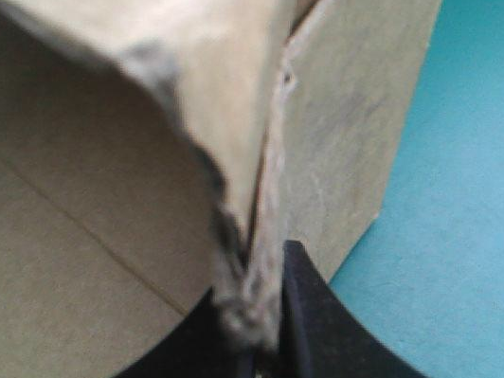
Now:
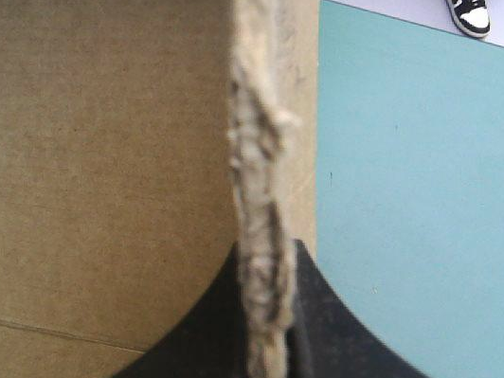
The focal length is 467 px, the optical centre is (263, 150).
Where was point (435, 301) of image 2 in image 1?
out of view
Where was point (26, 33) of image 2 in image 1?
out of view
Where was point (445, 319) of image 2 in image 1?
out of view
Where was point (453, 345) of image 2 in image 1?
out of view
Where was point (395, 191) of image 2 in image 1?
out of view
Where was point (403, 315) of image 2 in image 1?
out of view
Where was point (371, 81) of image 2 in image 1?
out of view
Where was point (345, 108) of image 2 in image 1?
out of view
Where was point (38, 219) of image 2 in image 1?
out of view
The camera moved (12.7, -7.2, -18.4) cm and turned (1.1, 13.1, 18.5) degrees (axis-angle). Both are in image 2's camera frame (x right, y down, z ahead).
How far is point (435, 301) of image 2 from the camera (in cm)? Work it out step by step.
Match in image 1: out of view, so can't triangulate
Depth ≈ 42.0 cm
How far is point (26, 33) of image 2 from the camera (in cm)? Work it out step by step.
Match in image 1: out of view, so can't triangulate
Depth ≈ 17.9 cm
